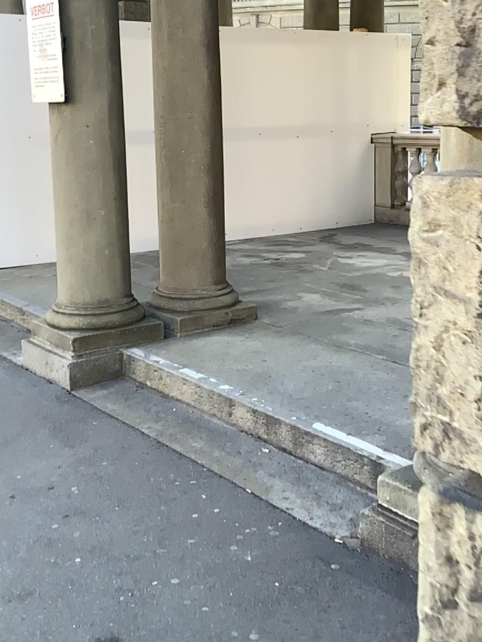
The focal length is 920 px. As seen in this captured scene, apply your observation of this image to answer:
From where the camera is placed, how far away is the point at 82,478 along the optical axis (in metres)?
3.86

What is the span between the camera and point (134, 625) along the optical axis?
109 inches

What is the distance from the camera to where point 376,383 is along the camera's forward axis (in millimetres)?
4278

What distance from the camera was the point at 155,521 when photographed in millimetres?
3452

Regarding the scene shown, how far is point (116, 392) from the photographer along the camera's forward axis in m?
4.98

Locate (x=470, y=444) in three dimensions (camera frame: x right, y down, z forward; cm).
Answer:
(35, 19, 140)

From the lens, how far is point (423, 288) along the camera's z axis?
1.41m

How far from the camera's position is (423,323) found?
1.42m

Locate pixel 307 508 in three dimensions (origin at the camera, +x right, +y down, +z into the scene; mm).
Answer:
(247, 697, 3498)

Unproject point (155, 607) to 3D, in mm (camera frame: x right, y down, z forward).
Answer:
(-256, 862, 2868)

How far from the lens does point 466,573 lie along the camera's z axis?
1461mm

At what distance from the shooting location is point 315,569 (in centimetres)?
307
